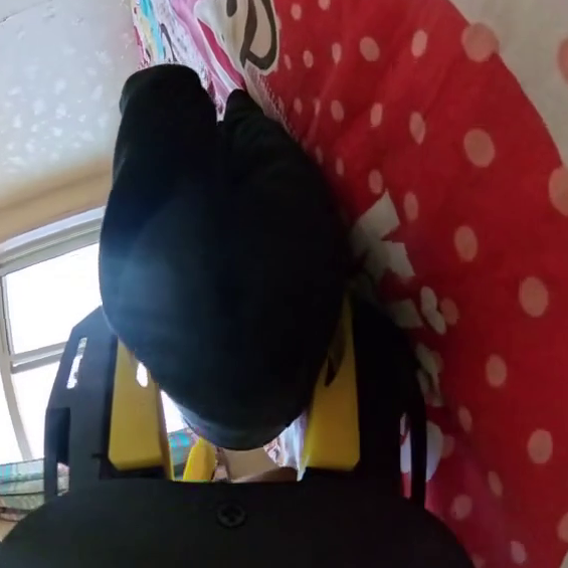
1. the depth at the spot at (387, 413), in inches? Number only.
2.9
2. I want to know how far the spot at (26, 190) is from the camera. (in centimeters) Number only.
136.6
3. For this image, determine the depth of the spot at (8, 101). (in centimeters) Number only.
76.7
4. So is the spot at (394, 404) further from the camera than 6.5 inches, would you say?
No
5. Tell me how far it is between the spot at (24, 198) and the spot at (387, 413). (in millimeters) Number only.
2401
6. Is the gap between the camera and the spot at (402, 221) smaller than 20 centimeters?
Yes
